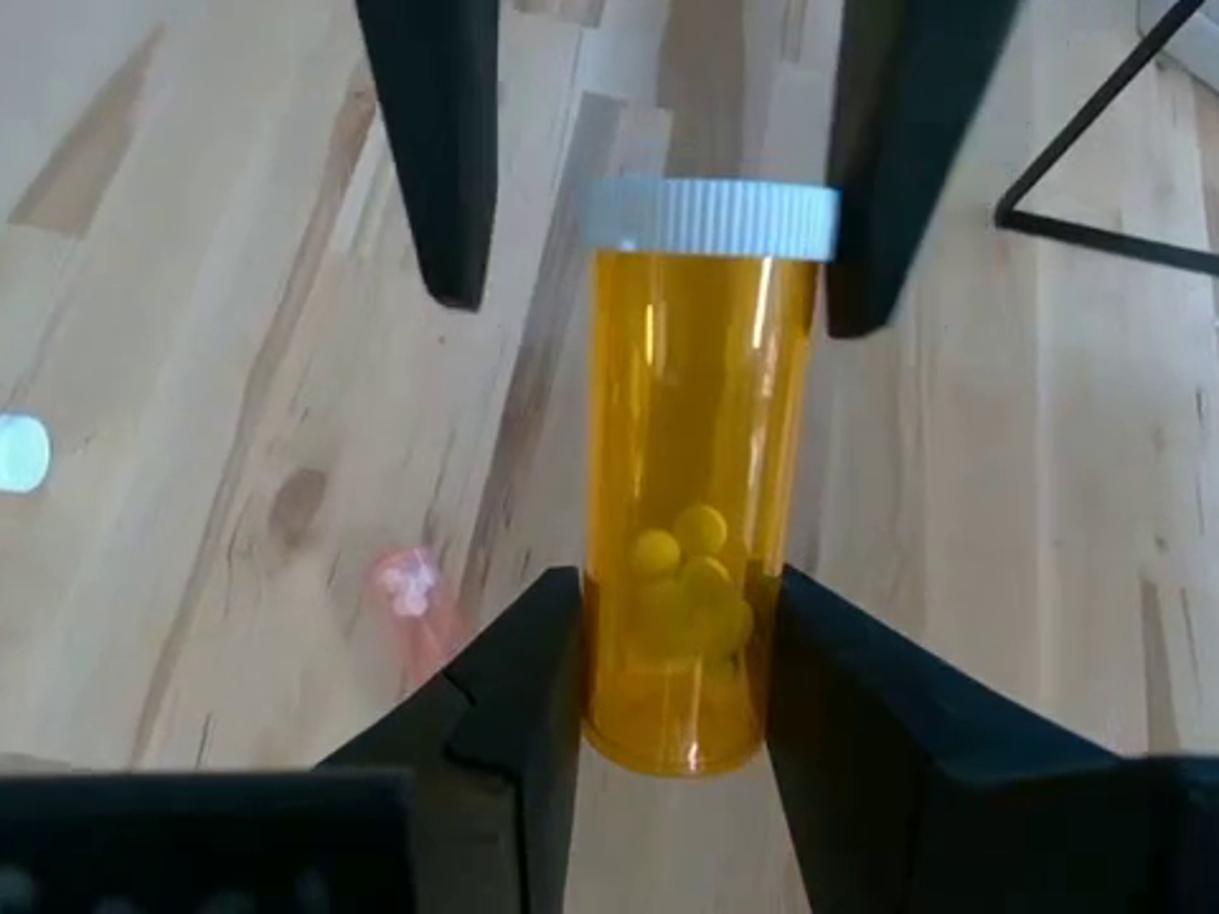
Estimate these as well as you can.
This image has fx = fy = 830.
Determine the length of the orange bottle. (Unit: cm)
=> approximately 6.4cm
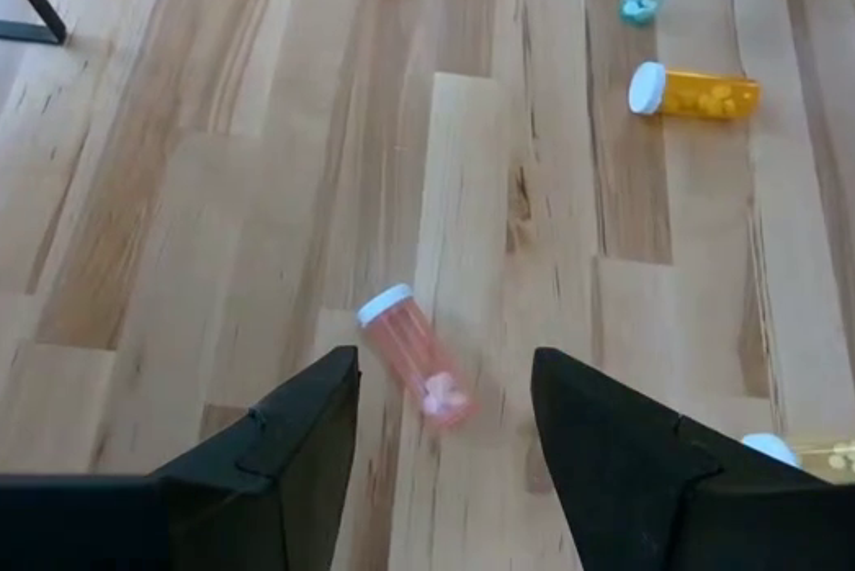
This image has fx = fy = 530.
Determine the length of the pink-red medicine bottle. (Unit: cm)
=> approximately 6.7cm
